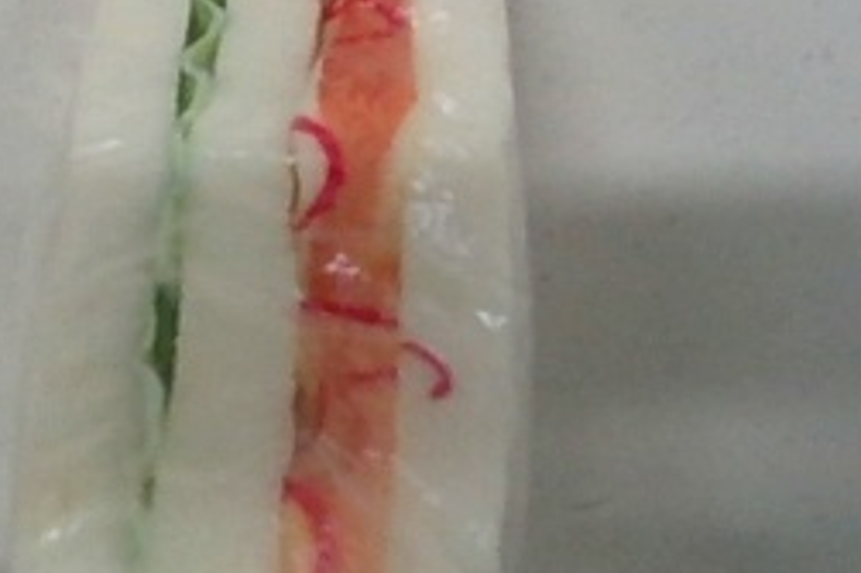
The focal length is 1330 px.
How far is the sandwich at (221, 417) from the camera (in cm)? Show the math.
Real span ≈ 5.1 cm
Edges: (17, 411), (525, 427)
Span in the image = √((525 - 17)² + (427 - 411)²) = 508 px
Distance = focal length · real span / span in the image = 1330 · 5.1 / 508 = 13.4 cm
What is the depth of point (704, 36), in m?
0.191
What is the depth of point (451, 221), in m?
0.136
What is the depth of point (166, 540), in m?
0.124
